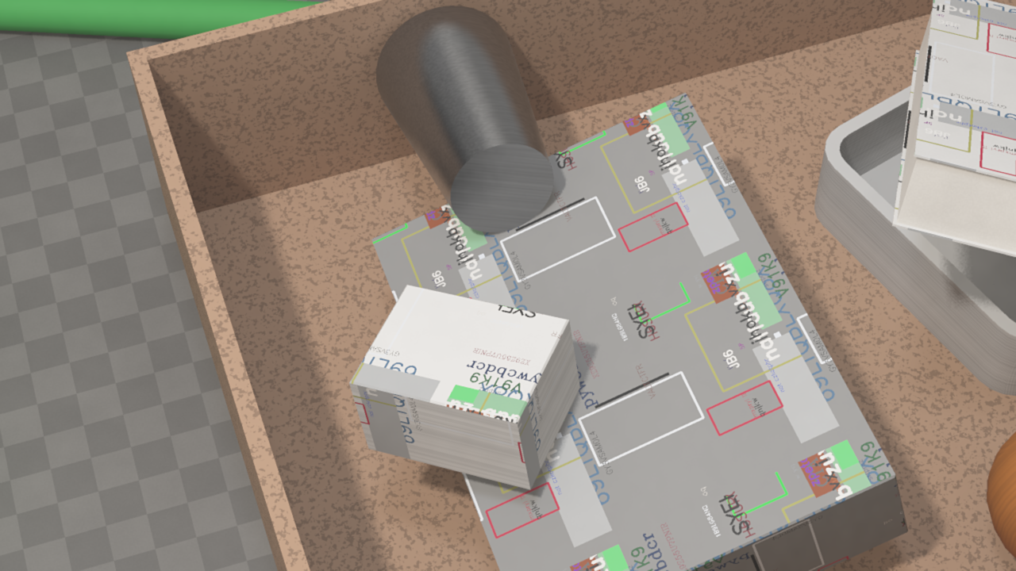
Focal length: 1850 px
### How far into the scene is the spot at 85,92, counting from the camera, in cm?
Approximately 101.8 cm

### The box at 467,385 is how far from the cup at 467,116, in cm?
Approximately 14.7 cm

### Find the depth of the cup at 467,116. Use cm.
Approximately 84.5 cm

### Would you say the spot at 46,300 or the box at 467,385 is farther from the camera?
The spot at 46,300

### Judge whether the spot at 897,38 lies more than 40 cm away from the camera. (Y/N)
Y

